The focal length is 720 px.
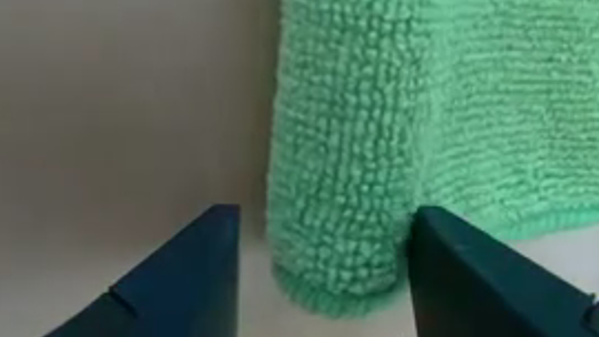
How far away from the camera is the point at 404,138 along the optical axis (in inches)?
4.18

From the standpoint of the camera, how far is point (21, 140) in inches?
3.62

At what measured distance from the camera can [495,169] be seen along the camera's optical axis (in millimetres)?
136

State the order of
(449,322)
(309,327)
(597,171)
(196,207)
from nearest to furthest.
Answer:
(449,322), (196,207), (309,327), (597,171)

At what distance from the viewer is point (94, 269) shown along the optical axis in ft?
0.344

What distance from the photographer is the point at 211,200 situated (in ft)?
0.367

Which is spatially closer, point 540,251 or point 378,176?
point 378,176

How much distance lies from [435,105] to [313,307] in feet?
0.120

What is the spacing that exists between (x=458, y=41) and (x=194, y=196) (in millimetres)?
50

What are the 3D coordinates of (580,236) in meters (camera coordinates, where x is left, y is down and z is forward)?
(-0.065, 0.015, 0.172)

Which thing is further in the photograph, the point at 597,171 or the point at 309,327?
the point at 597,171

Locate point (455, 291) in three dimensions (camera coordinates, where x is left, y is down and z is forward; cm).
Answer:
(-1.8, 1.4, 8.6)

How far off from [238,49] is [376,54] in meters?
0.020

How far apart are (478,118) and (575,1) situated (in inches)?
1.22

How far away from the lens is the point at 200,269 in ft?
0.264

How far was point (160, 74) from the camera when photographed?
0.100 m

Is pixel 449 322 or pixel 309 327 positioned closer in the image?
pixel 449 322

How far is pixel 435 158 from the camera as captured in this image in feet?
0.393

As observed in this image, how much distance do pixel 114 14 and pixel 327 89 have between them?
3.1cm

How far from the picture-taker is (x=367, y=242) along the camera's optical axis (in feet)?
0.355

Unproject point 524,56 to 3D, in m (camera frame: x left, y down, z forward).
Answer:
(-0.041, -0.021, 0.132)

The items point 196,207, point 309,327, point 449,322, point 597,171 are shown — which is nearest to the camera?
point 449,322
